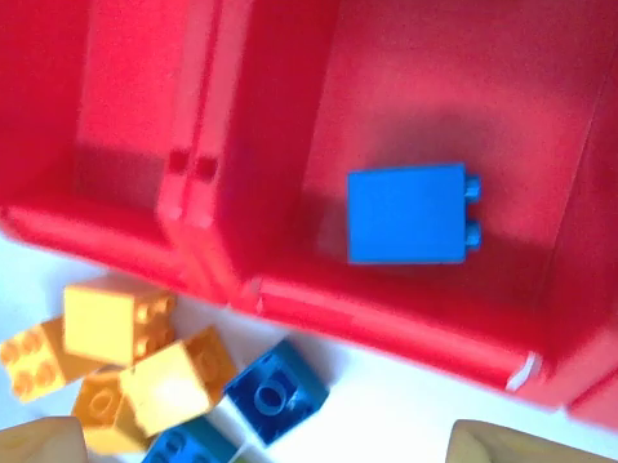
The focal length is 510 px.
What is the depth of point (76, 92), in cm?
24.4
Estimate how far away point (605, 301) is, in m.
0.12
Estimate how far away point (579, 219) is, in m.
0.16
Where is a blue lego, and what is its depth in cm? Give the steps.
Pixel: (407, 210)
Endpoints: (349, 216), (465, 213)
Size in the image = sqrt((465 - 349)^2 + (216 - 213)^2) = 116 px
True size ≈ 3.8 cm
Depth = focal length * true size / size in the image = 510 * 3.8 / 116 = 16.7 cm
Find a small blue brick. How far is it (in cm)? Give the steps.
Pixel: (278, 391)
Endpoints: (244, 417), (309, 368)
Size in the image = sqrt((309 - 244)^2 + (417 - 368)^2) = 81 px
True size ≈ 3.5 cm
Depth = focal length * true size / size in the image = 510 * 3.5 / 81 = 22.0 cm
